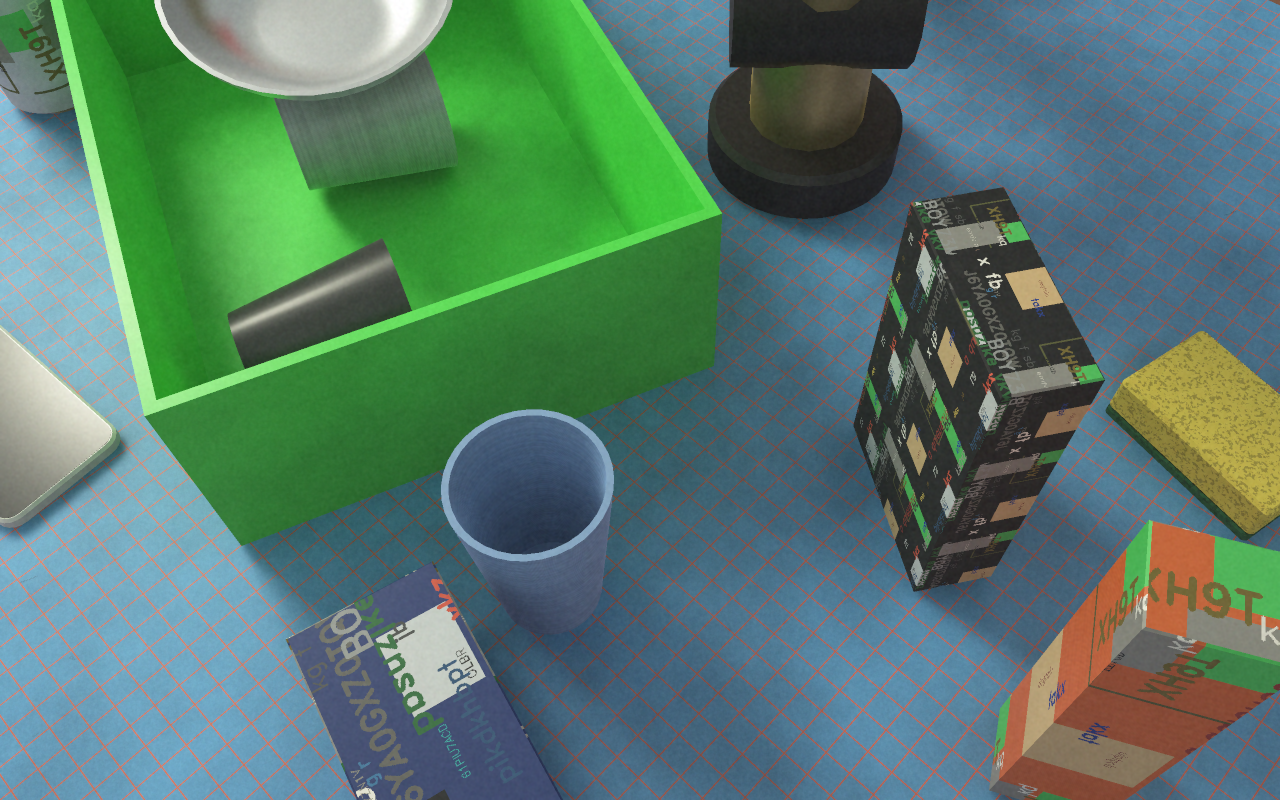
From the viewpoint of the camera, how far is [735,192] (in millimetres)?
658

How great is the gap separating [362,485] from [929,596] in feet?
0.923

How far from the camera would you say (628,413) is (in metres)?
0.583

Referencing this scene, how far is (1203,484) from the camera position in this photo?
0.537 m

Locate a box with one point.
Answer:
(969,386)

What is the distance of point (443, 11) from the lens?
59.6 centimetres

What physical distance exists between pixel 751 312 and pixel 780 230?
64mm

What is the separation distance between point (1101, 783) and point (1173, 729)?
7.1 centimetres

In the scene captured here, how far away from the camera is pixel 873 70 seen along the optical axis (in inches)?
28.55

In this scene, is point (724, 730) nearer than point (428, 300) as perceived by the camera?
Yes

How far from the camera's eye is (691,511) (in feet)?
1.805

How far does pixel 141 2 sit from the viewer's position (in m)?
0.700

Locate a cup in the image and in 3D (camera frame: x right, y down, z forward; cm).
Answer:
[531,509], at (-5.1, 5.1, 51.4)

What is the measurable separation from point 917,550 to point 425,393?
0.238 meters

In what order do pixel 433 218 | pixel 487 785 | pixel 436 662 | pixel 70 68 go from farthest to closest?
pixel 433 218, pixel 70 68, pixel 436 662, pixel 487 785

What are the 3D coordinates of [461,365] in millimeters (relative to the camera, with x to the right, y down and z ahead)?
(-82, -16, 506)

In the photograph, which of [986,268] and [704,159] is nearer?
[986,268]

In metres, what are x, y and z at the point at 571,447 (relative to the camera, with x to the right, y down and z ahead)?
(-0.029, 0.020, 0.471)

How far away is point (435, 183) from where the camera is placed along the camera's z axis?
67.5 cm
